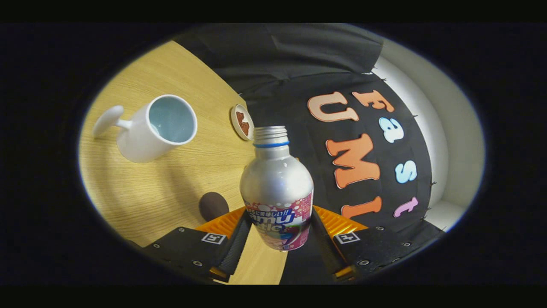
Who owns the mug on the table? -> Can't tell from the photo.
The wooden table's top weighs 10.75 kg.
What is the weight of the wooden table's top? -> 10.75 kg
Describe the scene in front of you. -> I see a light wooden table through a round, wide-angle view, with a pale mug, a small dark egg-shaped object and a small dish on it. An open bottle is at my gripper, and dark fabric with colourful letters hangs or lies beyond the table.
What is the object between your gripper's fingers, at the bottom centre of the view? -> It is an open silver bottle with a colourful printed label.
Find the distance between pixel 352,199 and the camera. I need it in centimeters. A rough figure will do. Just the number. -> 68
